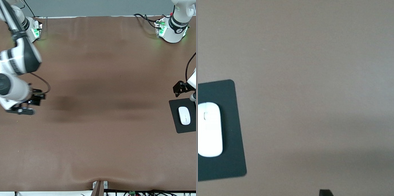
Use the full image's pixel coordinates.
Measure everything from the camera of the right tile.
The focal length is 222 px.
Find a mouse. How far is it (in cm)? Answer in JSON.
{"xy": [207, 129], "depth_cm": 46.0}
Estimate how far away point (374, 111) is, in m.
0.46
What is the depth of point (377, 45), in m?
0.45
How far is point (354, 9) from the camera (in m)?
0.45
